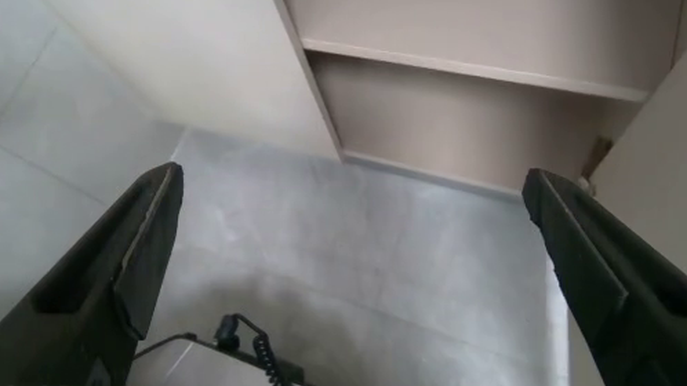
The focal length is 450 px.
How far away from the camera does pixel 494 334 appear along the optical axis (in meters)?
0.761

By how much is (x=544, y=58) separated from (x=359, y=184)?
48.2 cm

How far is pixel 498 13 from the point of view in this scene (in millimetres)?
529

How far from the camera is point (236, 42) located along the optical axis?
0.570 metres

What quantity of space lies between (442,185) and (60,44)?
2.318ft

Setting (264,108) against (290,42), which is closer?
(290,42)

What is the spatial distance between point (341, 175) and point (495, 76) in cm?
47.1

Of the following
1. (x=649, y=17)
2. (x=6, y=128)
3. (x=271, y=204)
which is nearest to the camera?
(x=649, y=17)

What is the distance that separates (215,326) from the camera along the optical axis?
86.1cm

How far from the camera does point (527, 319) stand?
75.9cm

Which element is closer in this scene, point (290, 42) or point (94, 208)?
point (290, 42)

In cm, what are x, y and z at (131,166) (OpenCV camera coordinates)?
(-44.1, -5.7, 92.1)

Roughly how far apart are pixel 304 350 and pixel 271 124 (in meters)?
0.408

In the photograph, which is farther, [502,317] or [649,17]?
[502,317]

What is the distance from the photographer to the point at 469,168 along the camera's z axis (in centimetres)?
74.9

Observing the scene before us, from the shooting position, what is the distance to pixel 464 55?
51.1 cm

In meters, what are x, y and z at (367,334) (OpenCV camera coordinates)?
(0.041, 0.248, 0.800)

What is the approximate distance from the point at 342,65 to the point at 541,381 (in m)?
0.641

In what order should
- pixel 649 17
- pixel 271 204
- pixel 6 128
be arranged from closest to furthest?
pixel 649 17 → pixel 6 128 → pixel 271 204

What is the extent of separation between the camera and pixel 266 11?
497 mm

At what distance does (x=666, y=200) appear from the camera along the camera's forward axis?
347 millimetres

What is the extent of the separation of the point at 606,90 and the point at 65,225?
2.848 ft

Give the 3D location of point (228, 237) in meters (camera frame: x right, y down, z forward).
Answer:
(-0.240, 0.092, 0.930)
